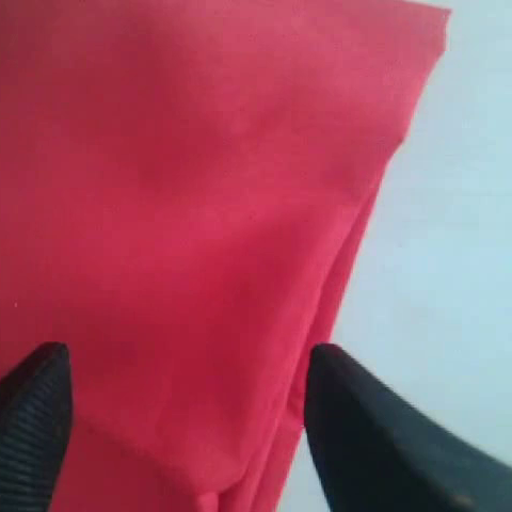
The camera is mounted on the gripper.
How far above or below the gripper's pointing line is the red cloth at 136,181 in the wrist camera image?
Up: 3.2 cm.

The red cloth at 136,181, left or right of the fingertips, and how much?
Left: 1.7 cm.

Estimate how far from the lens the red cloth at 136,181 is.
16.5 cm.

